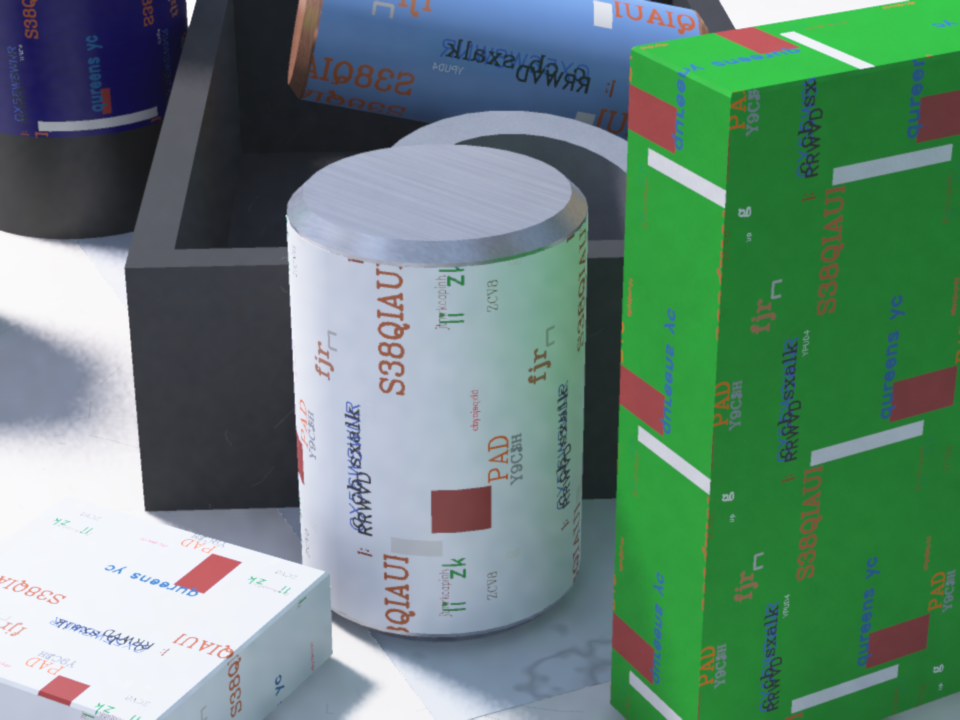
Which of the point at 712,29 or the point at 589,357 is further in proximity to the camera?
the point at 712,29

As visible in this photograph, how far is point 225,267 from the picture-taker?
0.548 m

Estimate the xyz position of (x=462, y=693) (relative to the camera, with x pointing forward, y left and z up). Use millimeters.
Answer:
(499, 4, -81)

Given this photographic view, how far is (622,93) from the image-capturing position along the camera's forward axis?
66.5cm

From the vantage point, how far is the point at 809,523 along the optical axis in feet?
1.476

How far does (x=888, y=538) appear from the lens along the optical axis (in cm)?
46.4

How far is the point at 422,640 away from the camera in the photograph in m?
0.519

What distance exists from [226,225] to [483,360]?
0.285 metres

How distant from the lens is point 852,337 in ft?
1.425

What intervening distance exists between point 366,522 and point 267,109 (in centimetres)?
36.0

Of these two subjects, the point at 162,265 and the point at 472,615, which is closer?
the point at 472,615

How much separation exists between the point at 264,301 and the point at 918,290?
0.191 m

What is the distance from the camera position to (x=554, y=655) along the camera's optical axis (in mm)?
513

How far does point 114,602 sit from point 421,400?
8.9 centimetres

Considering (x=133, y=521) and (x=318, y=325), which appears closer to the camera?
(x=318, y=325)

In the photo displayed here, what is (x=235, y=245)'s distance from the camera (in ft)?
2.456

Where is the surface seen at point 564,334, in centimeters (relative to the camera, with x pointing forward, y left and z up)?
(49.5, -2.1, 0.6)
